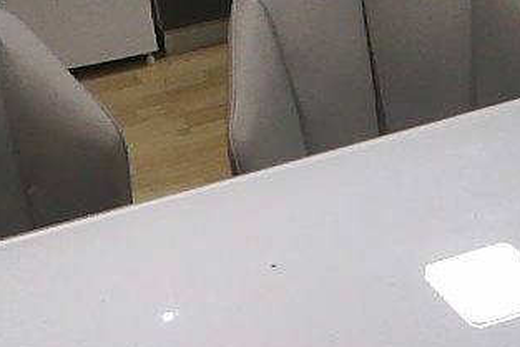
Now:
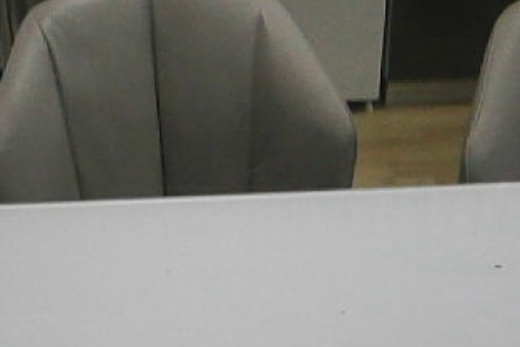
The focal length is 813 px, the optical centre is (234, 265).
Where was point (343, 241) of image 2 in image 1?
[124, 270]
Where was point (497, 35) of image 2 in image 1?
[236, 17]
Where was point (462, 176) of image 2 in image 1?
[232, 164]
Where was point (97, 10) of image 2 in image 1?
out of view
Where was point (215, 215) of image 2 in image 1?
out of view
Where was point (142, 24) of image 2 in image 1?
out of view
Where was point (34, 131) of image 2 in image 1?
out of view
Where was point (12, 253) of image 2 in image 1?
out of view
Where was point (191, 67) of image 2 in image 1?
out of view
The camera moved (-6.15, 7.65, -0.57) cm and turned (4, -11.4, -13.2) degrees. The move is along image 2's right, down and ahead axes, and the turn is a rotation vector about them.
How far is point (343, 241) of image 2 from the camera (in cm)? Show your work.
In image 1: (124, 270)
Lens distortion: small
Corrected for the turn = (124, 270) rotated by (-4, 11.4, 13.2) degrees = (280, 320)
Shift in y = 320 - 241 = 79 px
Pixels from centre = 320 - 265 = 55 px
Depth = (focal length · move down - pixels from centre · move ahead) / shift = (813 · 7.65 - 55 · (-0.57)) / 79 = (6219.45 - (-31.35)) / 79 = 6250.8 / 79 = 79.1 cm
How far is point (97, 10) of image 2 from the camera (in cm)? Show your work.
In image 1: out of view, so can't triangulate
Estimated depth ≈ 109.8 cm
